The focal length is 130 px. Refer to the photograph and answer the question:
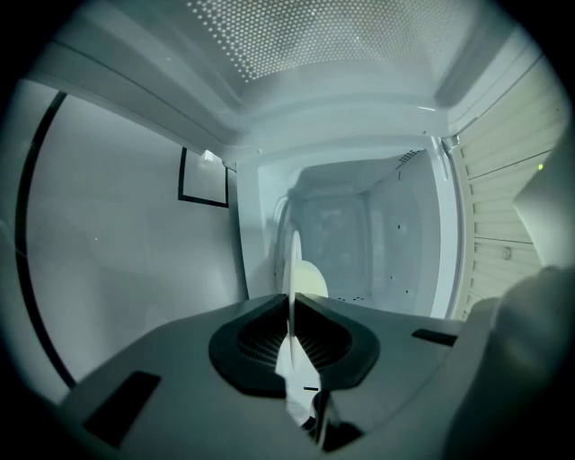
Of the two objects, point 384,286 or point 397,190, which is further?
point 384,286

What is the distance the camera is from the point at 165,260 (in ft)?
0.26

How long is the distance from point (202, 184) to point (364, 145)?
0.542 feet

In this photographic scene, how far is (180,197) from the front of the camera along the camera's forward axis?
0.10 metres

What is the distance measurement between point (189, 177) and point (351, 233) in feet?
1.23

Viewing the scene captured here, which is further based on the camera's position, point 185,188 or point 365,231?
point 365,231

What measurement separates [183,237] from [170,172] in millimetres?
56

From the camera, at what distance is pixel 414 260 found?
16.7 centimetres

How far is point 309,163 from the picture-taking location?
0.14 metres

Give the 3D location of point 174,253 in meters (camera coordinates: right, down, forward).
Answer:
(-0.091, 0.020, 0.088)

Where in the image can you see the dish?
(293, 269)

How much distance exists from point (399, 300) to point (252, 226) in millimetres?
286

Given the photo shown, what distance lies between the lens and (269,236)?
5.77 inches

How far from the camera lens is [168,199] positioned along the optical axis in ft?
0.28

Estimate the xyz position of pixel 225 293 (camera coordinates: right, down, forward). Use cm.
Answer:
(-7.1, 7.2, 13.4)

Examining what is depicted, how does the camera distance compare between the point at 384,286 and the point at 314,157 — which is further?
the point at 384,286

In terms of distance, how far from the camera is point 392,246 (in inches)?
9.15

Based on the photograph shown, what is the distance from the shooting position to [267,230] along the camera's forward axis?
144mm
